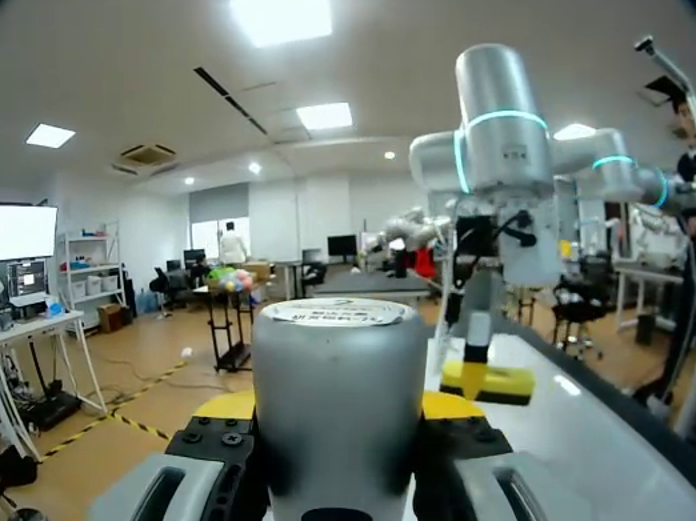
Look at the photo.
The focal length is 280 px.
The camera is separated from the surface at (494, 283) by 0.8 feet.
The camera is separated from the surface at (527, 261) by 0.7 feet.
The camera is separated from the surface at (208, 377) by 6.6 feet.
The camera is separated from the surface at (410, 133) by 12.4 feet.
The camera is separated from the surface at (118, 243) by 11.7 feet.
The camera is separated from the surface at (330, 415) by 0.2 feet.
